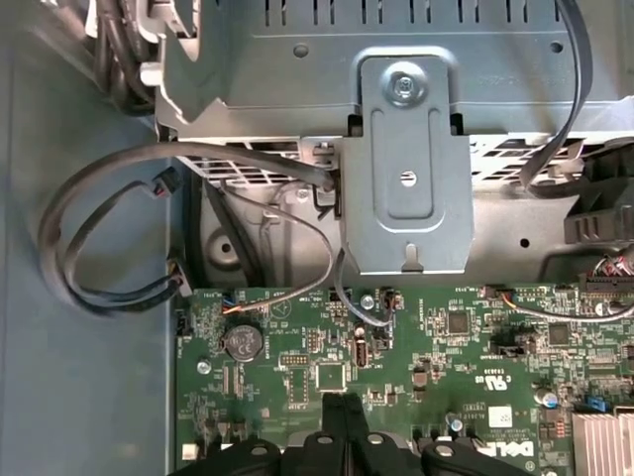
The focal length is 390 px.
Prompt: please estimate depth for the metal drive cage at (405, 169)
Report lengths in centimetres.
Response: 15

Prompt: camera to the surface at (302, 235) distance pls
Report lengths in centimetres.
Response: 25

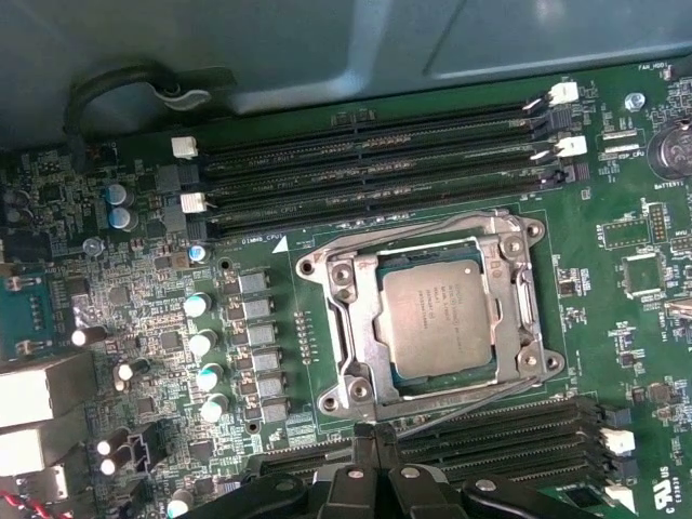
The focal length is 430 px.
Prompt: please estimate depth for the surface at (182, 325)
Report lengths in centimetres.
Response: 17

Prompt: camera to the cpu cover at (351, 325) distance pls
Report lengths in centimetres.
Response: 17

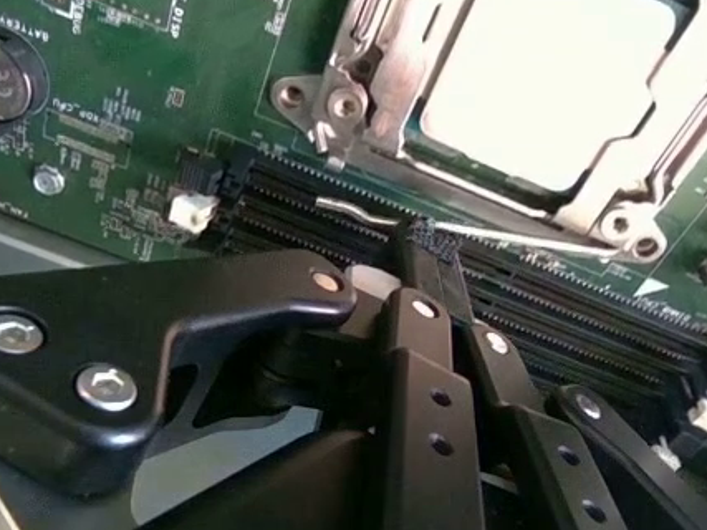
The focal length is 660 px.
Prompt: please estimate depth for the thin bright metal rod at (502, 236)
Report lengths in centimetres.
Response: 16

Prompt: camera to the surface at (30, 421) distance pls
Report lengths in centimetres.
Response: 7

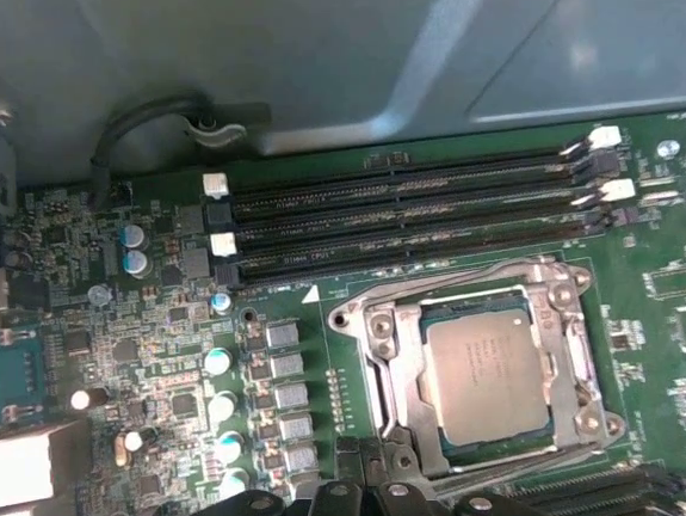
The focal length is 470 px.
Prompt: please estimate depth for the surface at (117, 372)
Report lengths in centimetres.
Response: 16

Prompt: camera to the cpu cover at (471, 286) distance pls
Report lengths in centimetres.
Response: 18

